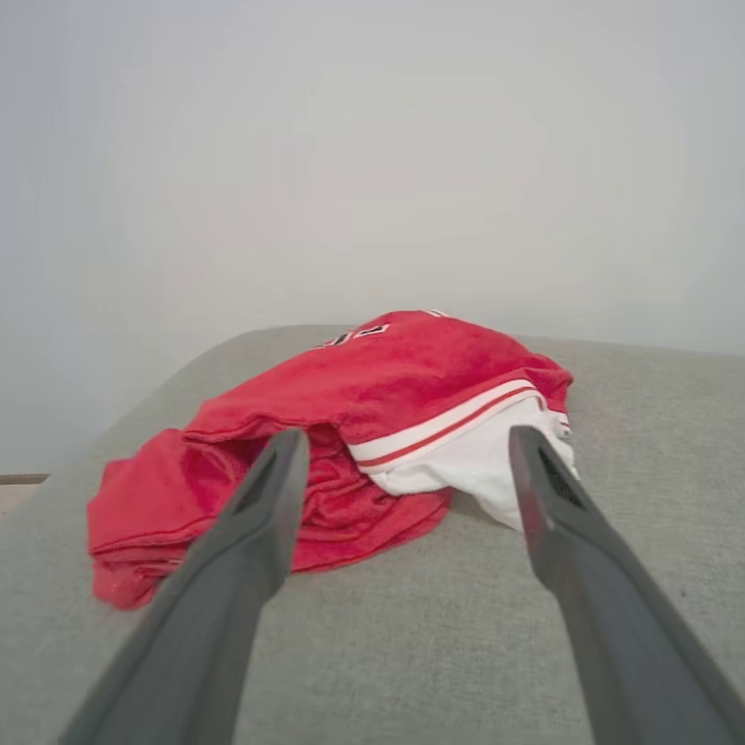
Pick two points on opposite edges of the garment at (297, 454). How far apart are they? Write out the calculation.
True size ≈ 28.2 cm
Endpoints: (92, 500), (565, 395)
Size in pixels = √((565 − 92)² + (500 − 395)²) = 485 px
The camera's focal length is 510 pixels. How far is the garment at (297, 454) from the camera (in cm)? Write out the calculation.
Distance from the camera = focal length × true size ÷ size in pixels = 510 × 28.2 ÷ 485 = 29.7 cm
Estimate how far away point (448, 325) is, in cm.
31.8
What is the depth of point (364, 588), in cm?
24.4
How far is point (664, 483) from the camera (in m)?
0.291
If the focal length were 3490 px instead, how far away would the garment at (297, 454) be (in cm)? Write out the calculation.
Distance from the camera = focal length × true size ÷ size in pixels = 3490 × 28.2 ÷ 485 = 202.9 cm
